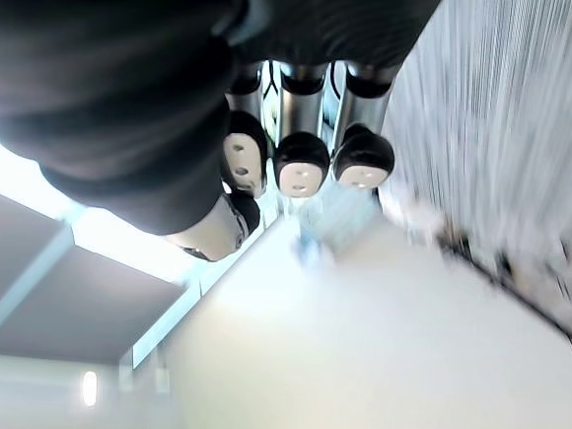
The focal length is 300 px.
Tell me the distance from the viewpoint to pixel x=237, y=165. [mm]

I'd say 105 mm.

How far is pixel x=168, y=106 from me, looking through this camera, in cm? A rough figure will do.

5 cm from the camera.

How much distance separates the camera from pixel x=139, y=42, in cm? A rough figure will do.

About 5 cm.

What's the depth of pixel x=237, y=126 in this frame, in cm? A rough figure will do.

I'd estimate 10 cm.

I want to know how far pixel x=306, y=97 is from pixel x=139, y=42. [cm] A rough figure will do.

Straight line: 7 cm.

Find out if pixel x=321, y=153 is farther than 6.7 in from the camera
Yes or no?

No.

